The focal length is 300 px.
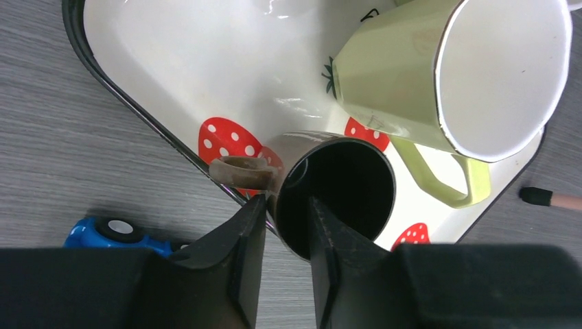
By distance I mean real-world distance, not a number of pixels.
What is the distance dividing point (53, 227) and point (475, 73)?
0.271 m

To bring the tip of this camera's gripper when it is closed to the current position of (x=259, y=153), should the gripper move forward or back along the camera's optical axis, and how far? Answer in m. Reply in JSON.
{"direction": "forward", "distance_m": 0.050}

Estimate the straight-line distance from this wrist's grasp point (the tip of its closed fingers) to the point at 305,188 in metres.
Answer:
0.050

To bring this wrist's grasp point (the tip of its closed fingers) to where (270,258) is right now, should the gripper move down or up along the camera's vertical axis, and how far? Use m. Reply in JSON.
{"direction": "down", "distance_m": 0.059}

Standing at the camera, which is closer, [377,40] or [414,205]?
[377,40]

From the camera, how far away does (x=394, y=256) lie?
3.7 cm

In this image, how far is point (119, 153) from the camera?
18.7 cm

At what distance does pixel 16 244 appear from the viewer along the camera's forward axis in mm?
180

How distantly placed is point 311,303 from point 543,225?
1.059 feet

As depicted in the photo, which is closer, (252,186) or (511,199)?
(252,186)

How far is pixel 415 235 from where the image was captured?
292mm

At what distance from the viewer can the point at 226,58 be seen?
192 millimetres

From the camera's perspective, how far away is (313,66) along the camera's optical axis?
21.4cm

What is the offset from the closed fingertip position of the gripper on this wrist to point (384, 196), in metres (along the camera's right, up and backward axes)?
(0.052, 0.002, -0.006)

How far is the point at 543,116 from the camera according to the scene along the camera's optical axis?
0.475ft

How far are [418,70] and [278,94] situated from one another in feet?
0.353

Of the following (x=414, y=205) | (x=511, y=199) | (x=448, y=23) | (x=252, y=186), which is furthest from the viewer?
(x=511, y=199)

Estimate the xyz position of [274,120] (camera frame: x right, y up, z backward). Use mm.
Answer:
(-12, 32, -214)

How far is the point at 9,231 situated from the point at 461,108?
273 millimetres

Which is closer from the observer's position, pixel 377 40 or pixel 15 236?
pixel 377 40

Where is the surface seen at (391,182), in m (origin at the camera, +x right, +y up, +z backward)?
(0.051, -0.009, -0.149)

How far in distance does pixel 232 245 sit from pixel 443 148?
4.16 inches

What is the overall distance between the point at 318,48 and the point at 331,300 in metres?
0.187

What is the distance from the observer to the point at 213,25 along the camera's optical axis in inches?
7.28

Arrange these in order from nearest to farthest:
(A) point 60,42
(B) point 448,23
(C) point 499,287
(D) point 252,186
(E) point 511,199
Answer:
(C) point 499,287 < (B) point 448,23 < (D) point 252,186 < (A) point 60,42 < (E) point 511,199

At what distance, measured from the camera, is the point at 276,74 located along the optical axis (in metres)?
0.206

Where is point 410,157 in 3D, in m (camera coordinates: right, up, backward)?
(0.080, 0.005, -0.198)
